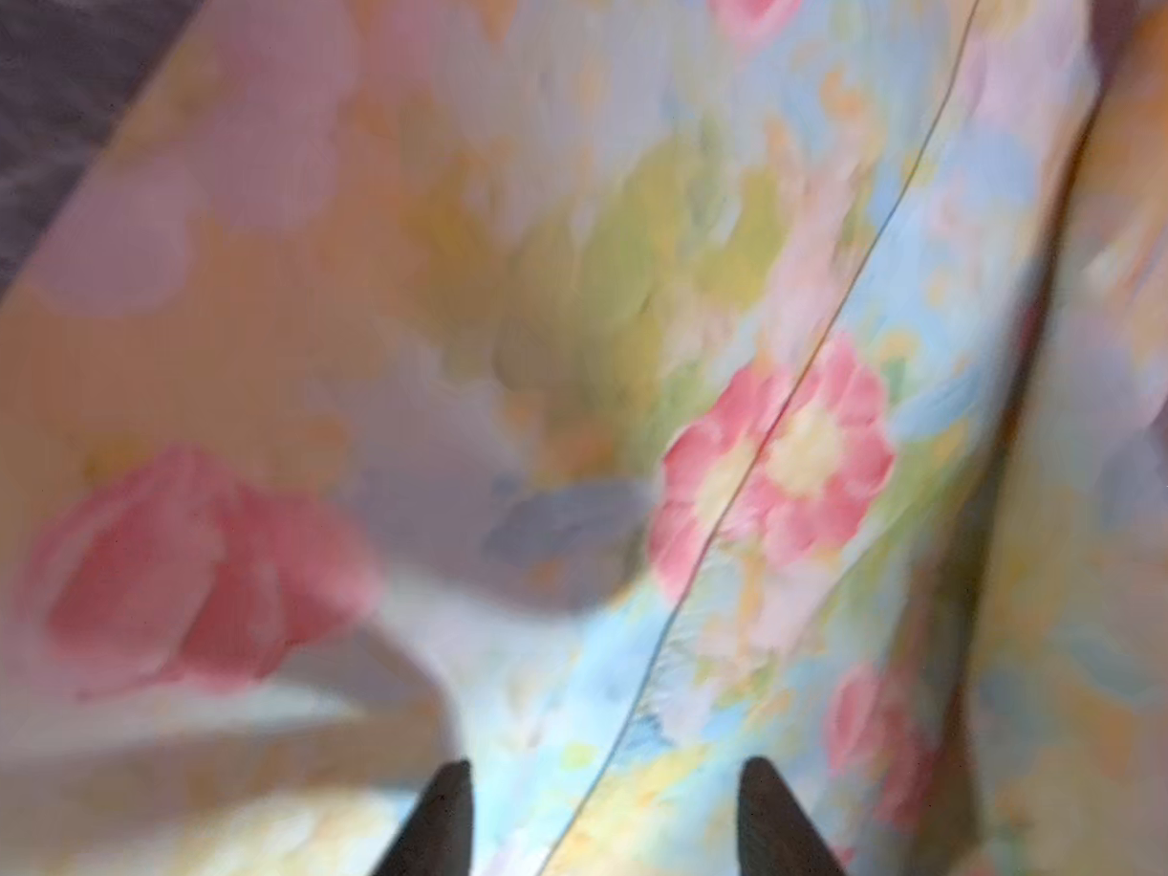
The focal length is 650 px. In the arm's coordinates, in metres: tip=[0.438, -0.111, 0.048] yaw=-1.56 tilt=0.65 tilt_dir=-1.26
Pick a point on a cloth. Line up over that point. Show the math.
Cloth: pixel (469, 418)
Where the gripper would land: (531, 706)
Error right in the picture ~ -0.010 m
Error up in the picture ~ 0.051 m
Picture right, in the arm's axes = (cos(yaw), sin(yaw)) = (cos(-1.56), sin(-1.56)) = (0.011, -1.000)
Picture up, in the arm's axes = (-sin(yaw), cos(yaw)) = (1.000, 0.011)
Move = error right * picture right + error up * picture up = -0.010 * (0.011, -1.000) + 0.051 * (1.000, 0.011) = (0.051, 0.011) m
Goal = tip + move = (0.438, -0.111) + (0.051, 0.011) = (0.489, -0.100) m
Distance to move = sqrt(0.051**2 + 0.011**2) = 0.052 m
Lined up already (within 0.02 m)? 0.052 >= 0.02, so no
